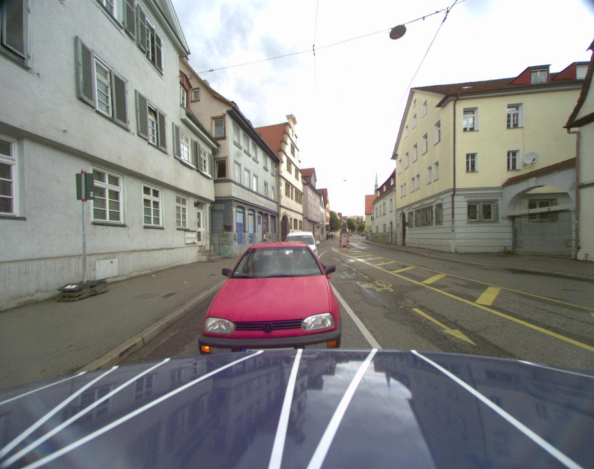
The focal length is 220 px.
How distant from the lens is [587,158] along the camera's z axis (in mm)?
10091

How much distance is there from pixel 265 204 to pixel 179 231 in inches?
416

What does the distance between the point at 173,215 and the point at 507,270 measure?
589 inches

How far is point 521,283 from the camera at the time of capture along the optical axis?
6982 millimetres

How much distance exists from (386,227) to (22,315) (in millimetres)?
33970

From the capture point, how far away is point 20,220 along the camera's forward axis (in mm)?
4678

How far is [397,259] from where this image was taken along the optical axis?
1408 centimetres

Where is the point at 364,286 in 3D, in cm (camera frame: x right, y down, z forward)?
(214, 164, 692)

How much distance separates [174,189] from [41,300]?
593 cm

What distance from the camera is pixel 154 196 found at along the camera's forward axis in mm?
9172

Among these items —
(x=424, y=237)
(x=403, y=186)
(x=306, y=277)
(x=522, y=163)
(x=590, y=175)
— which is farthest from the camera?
(x=403, y=186)

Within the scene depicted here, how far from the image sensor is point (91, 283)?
6.01 m

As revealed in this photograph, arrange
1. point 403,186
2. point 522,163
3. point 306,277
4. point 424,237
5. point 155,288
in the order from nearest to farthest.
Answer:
point 306,277 → point 155,288 → point 522,163 → point 424,237 → point 403,186

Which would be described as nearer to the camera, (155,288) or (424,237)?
(155,288)

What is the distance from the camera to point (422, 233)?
66.2 feet

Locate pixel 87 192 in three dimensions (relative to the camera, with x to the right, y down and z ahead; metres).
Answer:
(-4.91, -0.98, 5.27)

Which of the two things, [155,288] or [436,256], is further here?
[436,256]

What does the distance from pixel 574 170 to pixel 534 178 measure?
6.47ft

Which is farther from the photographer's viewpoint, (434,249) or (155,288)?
(434,249)

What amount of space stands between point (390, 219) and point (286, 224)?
570 inches

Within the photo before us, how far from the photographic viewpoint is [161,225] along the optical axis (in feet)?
30.4

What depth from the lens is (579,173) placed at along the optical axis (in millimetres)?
10327

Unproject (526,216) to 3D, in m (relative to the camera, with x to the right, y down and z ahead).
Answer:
(15.52, -1.22, 14.76)
